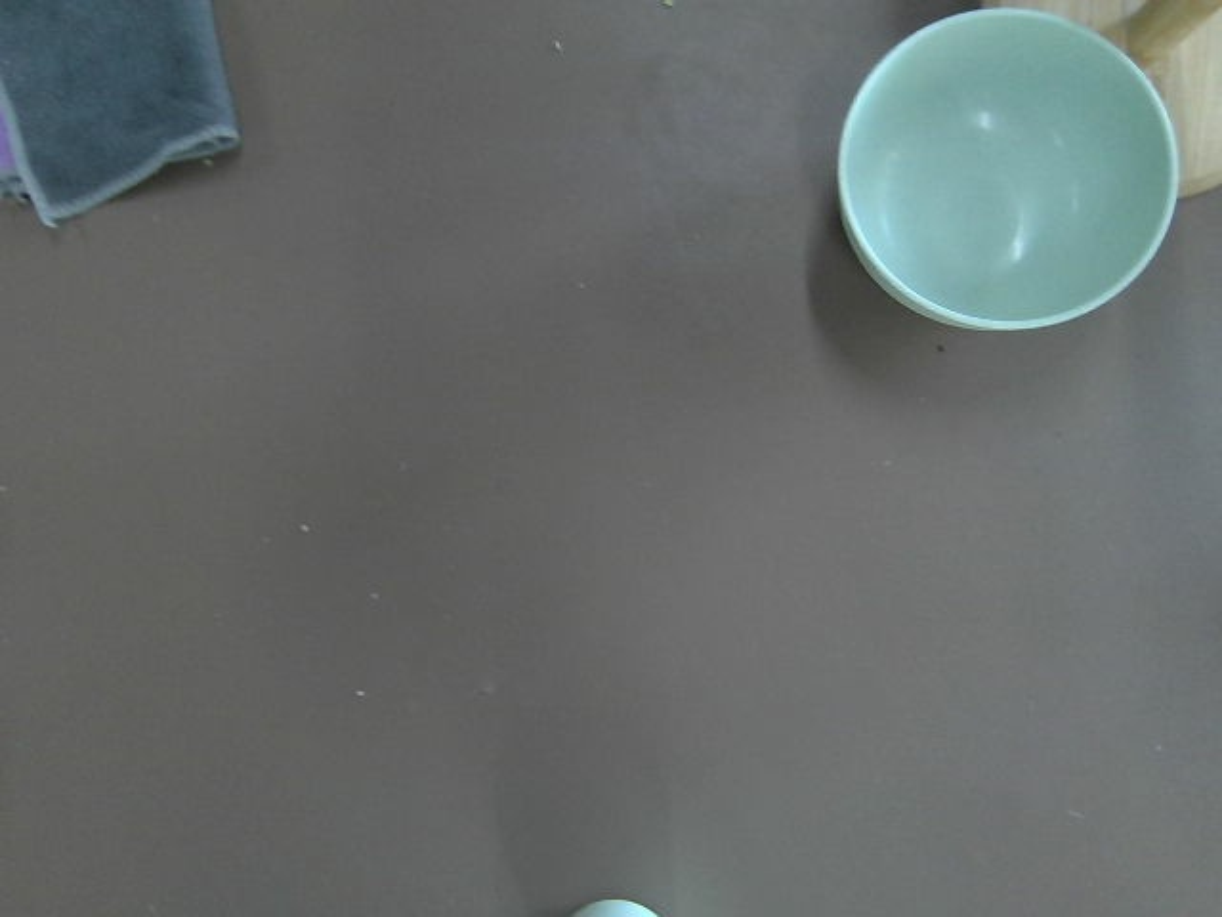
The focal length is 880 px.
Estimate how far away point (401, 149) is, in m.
0.428
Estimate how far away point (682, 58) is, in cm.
42.4
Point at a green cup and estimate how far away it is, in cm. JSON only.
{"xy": [1012, 172], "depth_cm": 39.7}
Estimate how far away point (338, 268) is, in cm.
42.5
